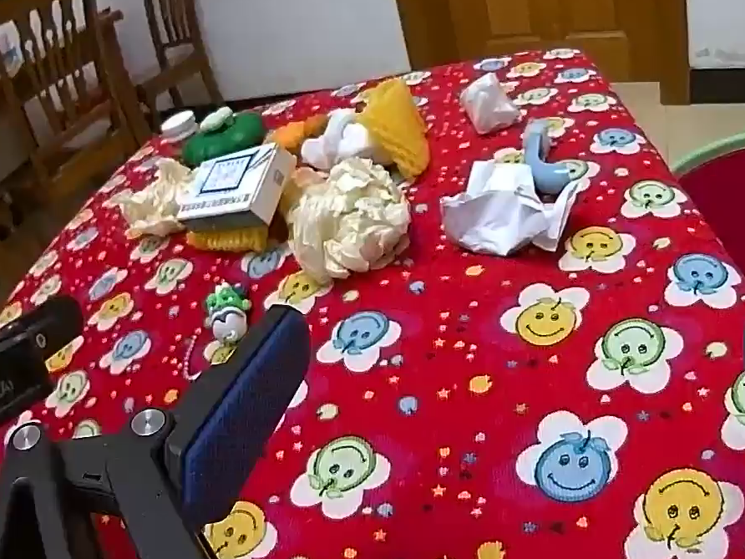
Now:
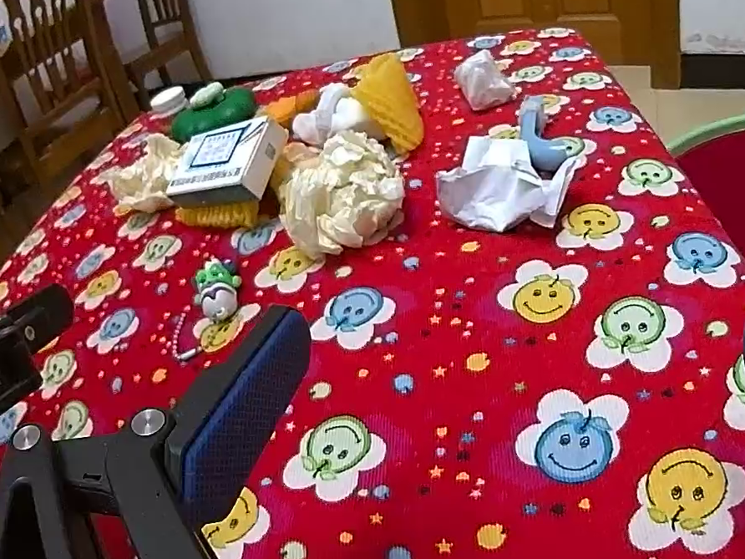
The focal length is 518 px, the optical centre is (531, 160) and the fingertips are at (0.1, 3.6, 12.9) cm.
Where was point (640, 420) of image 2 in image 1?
[638, 441]
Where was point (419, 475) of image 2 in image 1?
[422, 494]
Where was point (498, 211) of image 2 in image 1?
[501, 235]
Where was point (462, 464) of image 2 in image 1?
[464, 483]
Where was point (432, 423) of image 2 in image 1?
[435, 443]
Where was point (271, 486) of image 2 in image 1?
[278, 504]
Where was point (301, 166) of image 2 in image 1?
[308, 192]
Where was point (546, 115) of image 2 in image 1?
[550, 138]
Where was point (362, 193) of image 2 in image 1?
[367, 219]
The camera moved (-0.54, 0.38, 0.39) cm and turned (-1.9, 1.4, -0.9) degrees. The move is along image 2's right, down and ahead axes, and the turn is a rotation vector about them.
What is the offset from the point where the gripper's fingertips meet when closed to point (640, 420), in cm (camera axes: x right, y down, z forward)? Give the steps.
In image 1: (638, 441)
Lens distortion: large, but it has little effect on this depth
Without the rotation = (638, 441) rotated by (1.9, -1.4, 0.9) degrees = (619, 419)
Disparity in x = 619 - 640 = -21 px
Pixels from centre = 619 - 531 = 88 px
Depth = (focal length * move right - pixels from centre * move ahead) / disparity = (518 * (-0.54) - 88 * 0.39) / (-21) = (-279.72 - 34.32) / (-21) = -314.04 / (-21) = 15.0 cm
Right of the camera ≈ 3.5 cm
Down from the camera ≈ 8.4 cm
Offset = (right, down, depth) - fingertips = (3.5, 8.4, 15.0) - (0.1, 3.6, 12.9) = (3.4, 4.8, 2.1) cm
Between the fingers? no
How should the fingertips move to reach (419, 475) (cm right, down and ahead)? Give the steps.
In image 1: (422, 494)
Lens distortion: too large to triangulate
Depth by eye ≈ 15.0 cm
Right of the camera ≈ -3.8 cm
Down from the camera ≈ 10.8 cm
Offset = (right, down, depth) - fingertips = (-3.8, 10.8, 15.0) - (0.1, 3.6, 12.9) = (-3.9, 7.2, 2.1) cm
Between the fingers? no
